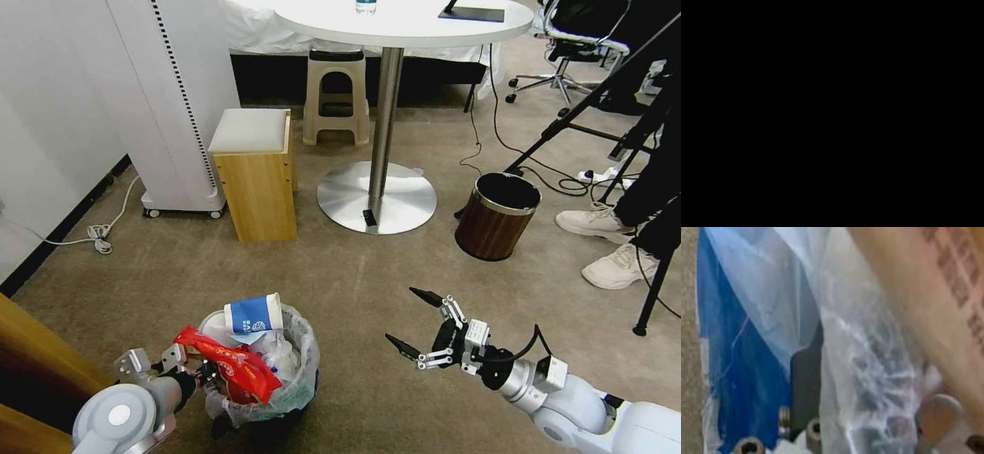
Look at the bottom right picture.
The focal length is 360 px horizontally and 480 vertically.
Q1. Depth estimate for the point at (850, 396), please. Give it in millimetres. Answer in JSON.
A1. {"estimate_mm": 90}

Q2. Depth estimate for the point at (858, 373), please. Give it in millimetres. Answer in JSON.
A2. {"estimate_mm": 90}

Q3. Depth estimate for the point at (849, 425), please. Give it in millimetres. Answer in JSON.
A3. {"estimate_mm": 91}

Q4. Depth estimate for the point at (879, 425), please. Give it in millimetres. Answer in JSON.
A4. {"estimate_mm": 91}

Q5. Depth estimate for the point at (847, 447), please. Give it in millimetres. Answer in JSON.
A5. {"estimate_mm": 91}

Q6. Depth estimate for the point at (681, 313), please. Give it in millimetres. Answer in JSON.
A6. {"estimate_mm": 283}

